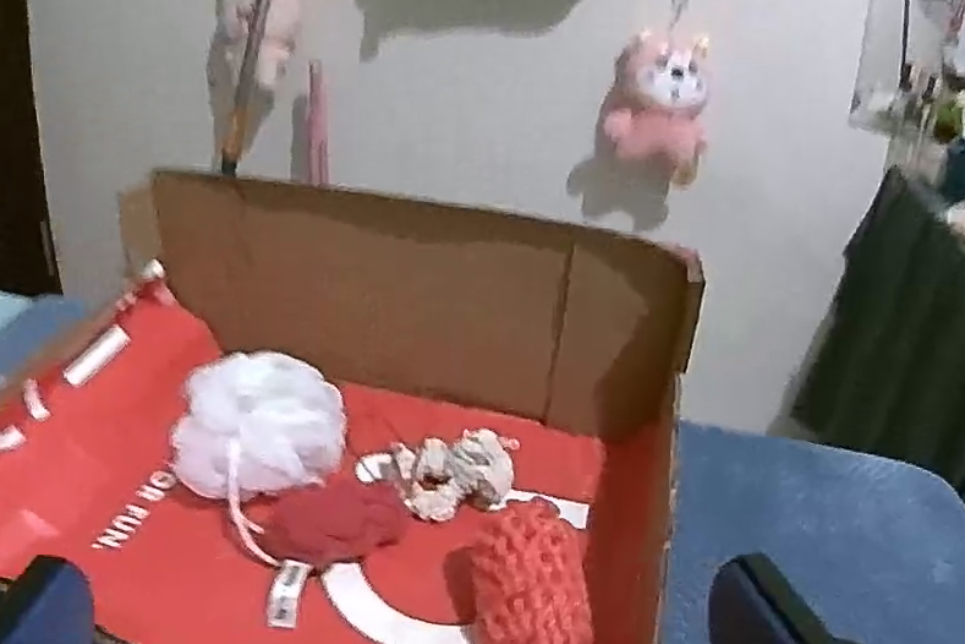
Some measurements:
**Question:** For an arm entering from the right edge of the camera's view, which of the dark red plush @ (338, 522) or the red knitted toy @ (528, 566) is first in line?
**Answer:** the red knitted toy

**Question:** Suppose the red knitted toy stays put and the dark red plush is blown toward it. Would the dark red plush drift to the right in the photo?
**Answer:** yes

